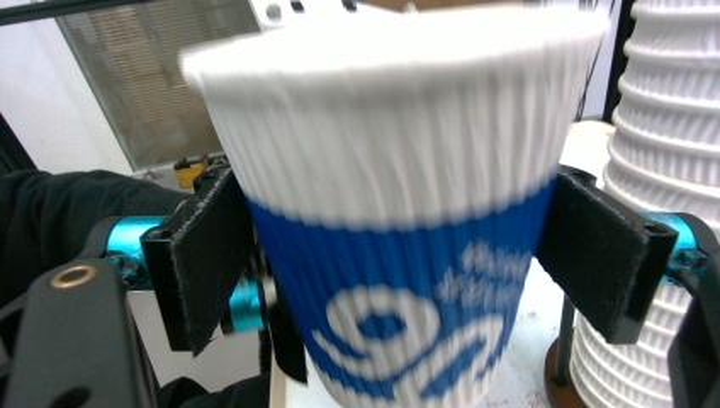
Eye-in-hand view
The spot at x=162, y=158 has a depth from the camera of 2.3 m.
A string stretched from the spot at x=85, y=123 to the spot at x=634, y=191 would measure 2.6 m.
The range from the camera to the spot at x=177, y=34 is 2.0 m.
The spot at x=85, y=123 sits 2.1 m from the camera.
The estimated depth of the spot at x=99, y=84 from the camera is 2.1 m.
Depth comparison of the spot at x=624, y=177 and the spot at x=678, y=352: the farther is the spot at x=624, y=177.
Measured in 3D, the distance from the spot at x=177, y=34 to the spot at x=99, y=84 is 0.5 m.
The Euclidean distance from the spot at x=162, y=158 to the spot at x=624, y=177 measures 2.6 m.
